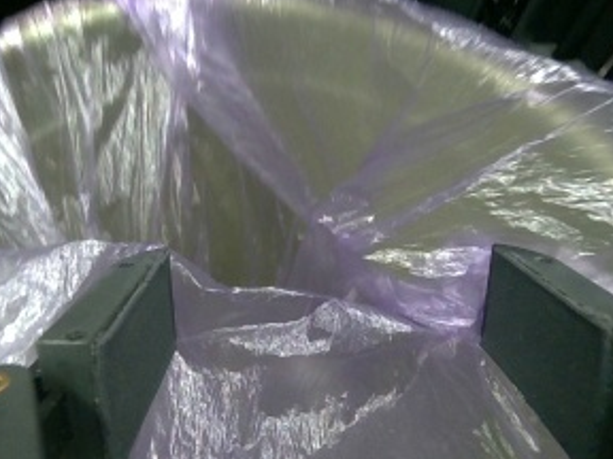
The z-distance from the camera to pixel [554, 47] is 191.2 centimeters.
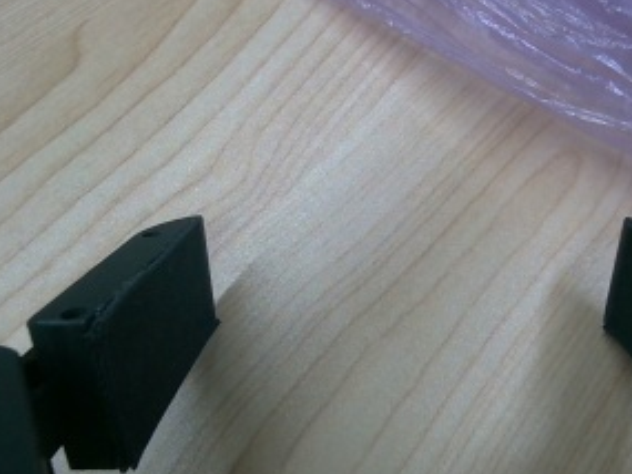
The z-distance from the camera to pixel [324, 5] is 14.2 centimeters.
